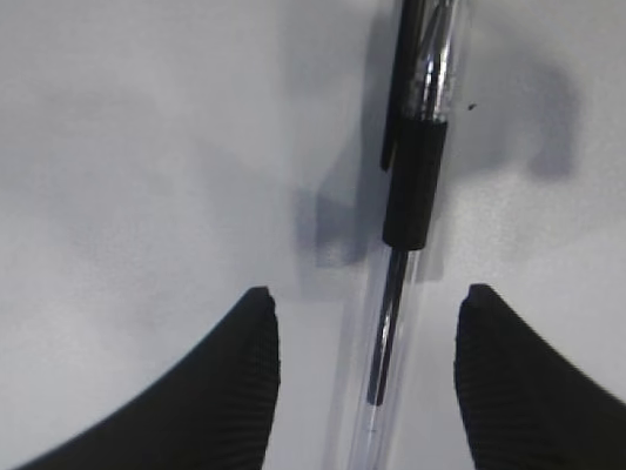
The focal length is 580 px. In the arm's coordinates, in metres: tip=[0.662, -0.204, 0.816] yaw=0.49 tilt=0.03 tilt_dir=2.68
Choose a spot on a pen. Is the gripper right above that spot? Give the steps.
Pen: at (414, 193)
Going straight down, the gripper lands at: (363, 252)
Gap right in the picture: about 0.012 m
Gap up in the picture: about 0.016 m
Picture right, in the arm's axes = (cos(yaw), sin(yaw)) = (cos(0.49), sin(0.49)) = (0.882, 0.471)
Picture up, in the arm's axes = (-sin(yaw), cos(yaw)) = (-0.471, 0.882)
Move = gap right * picture right + gap up * picture up = 0.012 * (0.882, 0.471) + 0.016 * (-0.471, 0.882) = (0.003, 0.020) m
New position = tip + move = (0.662, -0.204) + (0.003, 0.020) = (0.665, -0.184) m
Length of the move = sqrt(0.003^2 + 0.020^2) = 0.02022 m
Lined up (within 0.02 m)? 0.02022 >= 0.02, so no
